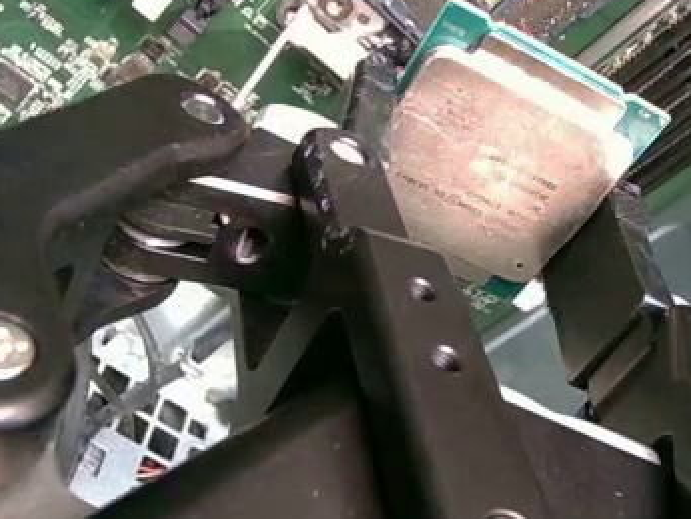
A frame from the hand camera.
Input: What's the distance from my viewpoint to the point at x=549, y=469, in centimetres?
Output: Estimated at 8.0 cm.
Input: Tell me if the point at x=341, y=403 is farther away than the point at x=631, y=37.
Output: No.
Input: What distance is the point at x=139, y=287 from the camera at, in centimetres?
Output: Looks like 11.2 cm.
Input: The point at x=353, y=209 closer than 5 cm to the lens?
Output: No.
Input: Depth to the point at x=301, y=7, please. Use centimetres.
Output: 19.3 cm.
